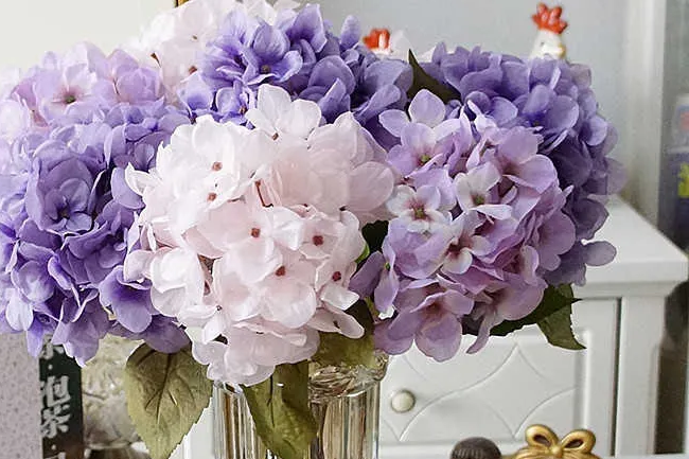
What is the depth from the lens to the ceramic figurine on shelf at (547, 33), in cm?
276.0
